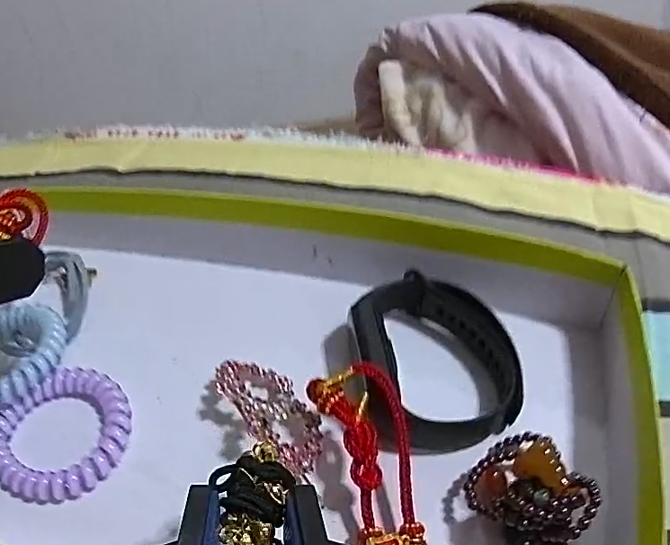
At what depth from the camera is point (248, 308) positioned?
0.703ft

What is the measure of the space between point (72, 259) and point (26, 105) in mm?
1086

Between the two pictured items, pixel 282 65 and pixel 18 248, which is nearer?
pixel 18 248

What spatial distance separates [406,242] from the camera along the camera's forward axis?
20.9 centimetres

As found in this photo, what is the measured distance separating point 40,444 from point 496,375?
0.514 ft

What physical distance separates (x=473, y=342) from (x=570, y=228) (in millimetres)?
105

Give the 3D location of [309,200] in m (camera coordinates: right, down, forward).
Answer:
(-0.012, -0.036, 0.274)

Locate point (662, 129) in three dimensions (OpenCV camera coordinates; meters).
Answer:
(0.275, -0.128, 0.394)

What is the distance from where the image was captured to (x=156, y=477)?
15.6cm

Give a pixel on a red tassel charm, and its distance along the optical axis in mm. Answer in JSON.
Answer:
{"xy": [372, 463], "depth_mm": 143}

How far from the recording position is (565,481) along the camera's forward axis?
12.9 cm

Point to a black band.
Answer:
(440,364)

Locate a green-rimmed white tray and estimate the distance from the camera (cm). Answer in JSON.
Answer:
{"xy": [633, 391], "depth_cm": 15.4}

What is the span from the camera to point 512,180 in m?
0.285

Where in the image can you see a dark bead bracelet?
(525, 490)

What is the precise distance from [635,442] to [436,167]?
0.185 meters

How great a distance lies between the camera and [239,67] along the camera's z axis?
1.179 metres

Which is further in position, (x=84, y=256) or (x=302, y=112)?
(x=302, y=112)

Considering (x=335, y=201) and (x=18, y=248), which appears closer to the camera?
(x=18, y=248)

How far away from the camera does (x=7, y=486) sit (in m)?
0.150

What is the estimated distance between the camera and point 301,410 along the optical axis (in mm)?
170
